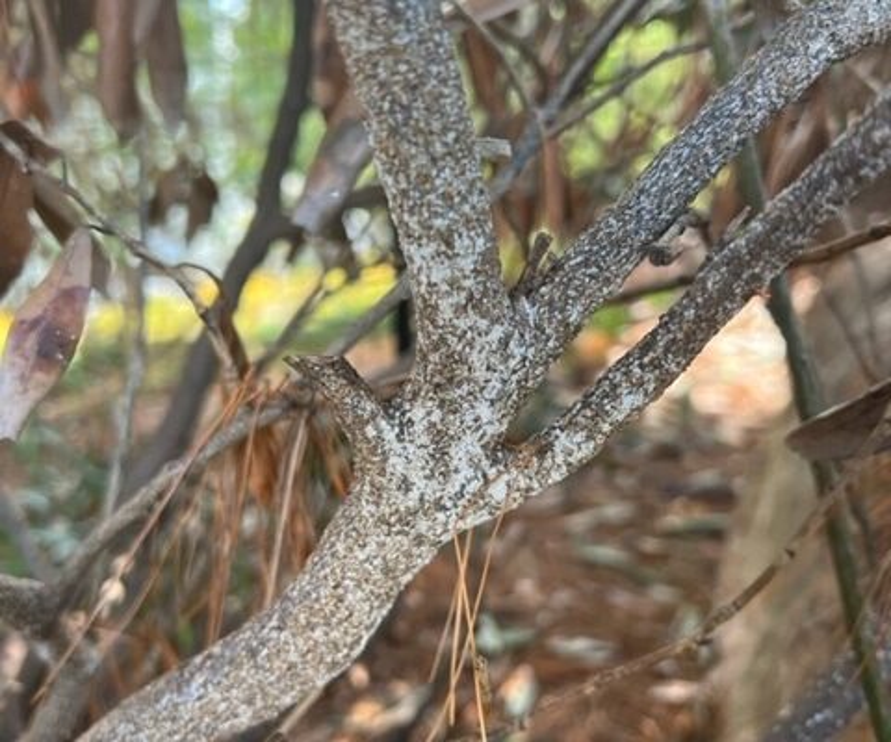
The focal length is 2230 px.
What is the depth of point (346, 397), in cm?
57.0
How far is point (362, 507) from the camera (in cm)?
59.2
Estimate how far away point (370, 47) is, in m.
0.504
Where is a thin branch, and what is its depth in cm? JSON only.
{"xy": [158, 492], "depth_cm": 69.4}
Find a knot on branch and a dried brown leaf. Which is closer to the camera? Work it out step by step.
Knot on branch: at (348, 401), depth ≈ 57.1 cm
Dried brown leaf: at (186, 195), depth ≈ 93.3 cm
Comparison: 57.1 < 93.3
Closer: knot on branch
